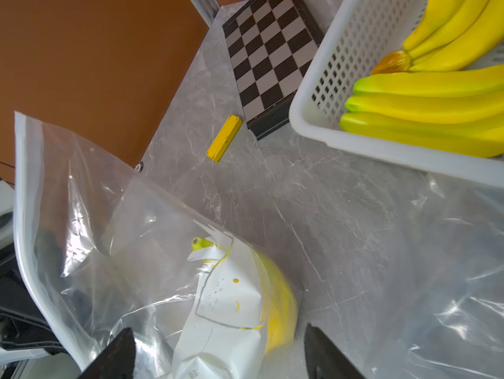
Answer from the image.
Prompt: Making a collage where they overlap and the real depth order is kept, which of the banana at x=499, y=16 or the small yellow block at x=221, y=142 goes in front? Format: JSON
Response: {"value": "the banana"}

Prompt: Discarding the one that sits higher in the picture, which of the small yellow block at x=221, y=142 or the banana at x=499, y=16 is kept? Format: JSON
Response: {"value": "the small yellow block"}

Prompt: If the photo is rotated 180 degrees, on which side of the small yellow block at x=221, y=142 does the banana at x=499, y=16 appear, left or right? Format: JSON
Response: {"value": "left"}

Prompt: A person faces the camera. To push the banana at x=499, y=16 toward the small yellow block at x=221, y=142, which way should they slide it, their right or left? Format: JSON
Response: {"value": "right"}

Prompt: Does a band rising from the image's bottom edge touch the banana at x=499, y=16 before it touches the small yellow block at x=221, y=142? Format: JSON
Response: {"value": "no"}

